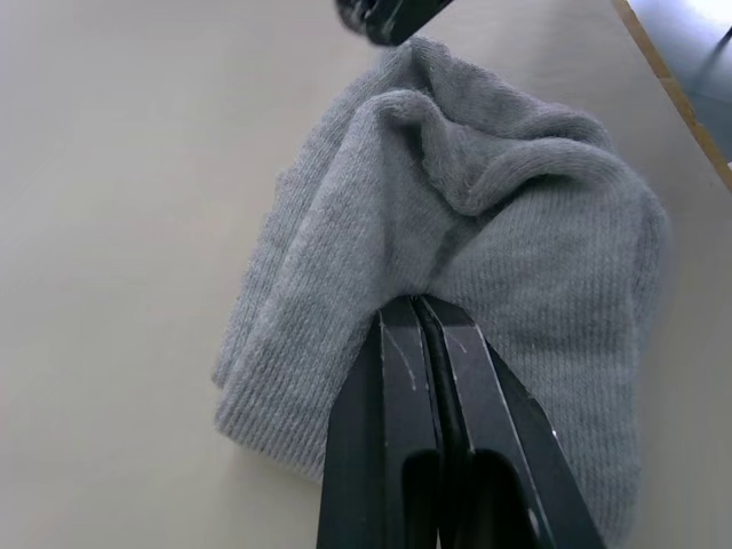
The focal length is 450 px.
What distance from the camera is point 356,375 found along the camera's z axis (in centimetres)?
6.8

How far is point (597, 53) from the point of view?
5.65 inches

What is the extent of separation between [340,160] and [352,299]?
29 mm

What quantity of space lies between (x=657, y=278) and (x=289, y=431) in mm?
77

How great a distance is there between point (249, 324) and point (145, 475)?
0.03 m

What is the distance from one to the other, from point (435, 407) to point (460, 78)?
91mm

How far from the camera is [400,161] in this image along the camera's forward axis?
0.330ft

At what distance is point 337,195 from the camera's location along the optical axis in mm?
88

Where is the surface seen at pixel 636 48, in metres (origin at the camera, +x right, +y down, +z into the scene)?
(0.090, -0.074, 0.145)

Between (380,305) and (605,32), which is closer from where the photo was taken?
(380,305)

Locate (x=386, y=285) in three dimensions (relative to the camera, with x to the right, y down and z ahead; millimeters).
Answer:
(4, 2, 91)

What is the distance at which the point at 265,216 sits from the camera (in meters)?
0.10

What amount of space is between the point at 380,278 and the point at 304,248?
0.02m

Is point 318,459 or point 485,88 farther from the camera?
point 485,88

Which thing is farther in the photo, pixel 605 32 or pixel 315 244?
pixel 605 32

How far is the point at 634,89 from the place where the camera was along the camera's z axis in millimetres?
134

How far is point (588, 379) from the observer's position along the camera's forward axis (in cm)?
7.9

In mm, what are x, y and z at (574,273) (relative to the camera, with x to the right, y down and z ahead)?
(39, 0, 84)

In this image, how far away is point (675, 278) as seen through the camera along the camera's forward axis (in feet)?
0.30

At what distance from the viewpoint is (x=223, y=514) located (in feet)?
0.26

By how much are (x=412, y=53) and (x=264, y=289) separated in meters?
0.07
